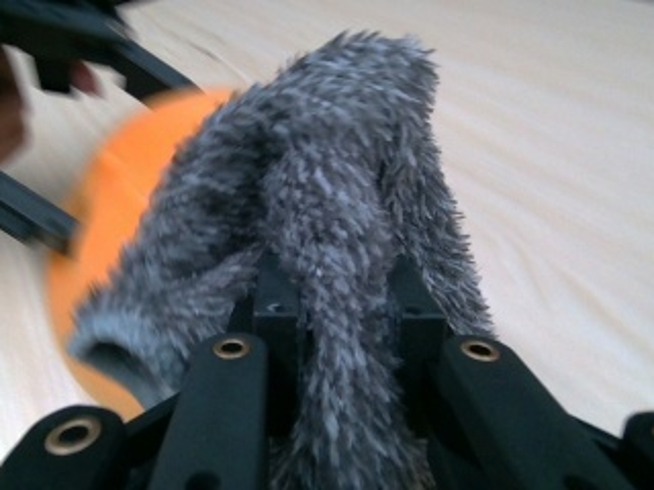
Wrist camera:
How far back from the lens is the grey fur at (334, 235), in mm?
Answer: 82 millimeters
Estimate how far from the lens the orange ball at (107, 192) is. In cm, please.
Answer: 12.1 centimeters
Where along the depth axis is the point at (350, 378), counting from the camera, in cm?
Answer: 7.4 centimeters
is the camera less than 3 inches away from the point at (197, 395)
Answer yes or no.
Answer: yes
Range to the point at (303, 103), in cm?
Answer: 8.9 centimeters
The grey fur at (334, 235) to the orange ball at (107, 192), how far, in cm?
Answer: 7.6 centimeters
